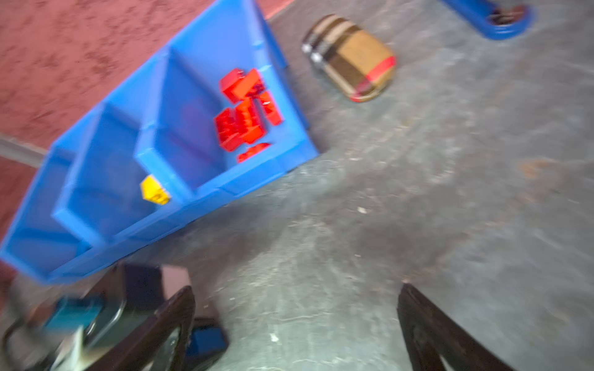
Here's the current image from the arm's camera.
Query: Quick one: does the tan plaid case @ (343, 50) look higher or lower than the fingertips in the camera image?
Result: The tan plaid case @ (343, 50) is higher in the camera image.
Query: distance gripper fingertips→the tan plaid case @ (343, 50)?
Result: 254 millimetres in a straight line.
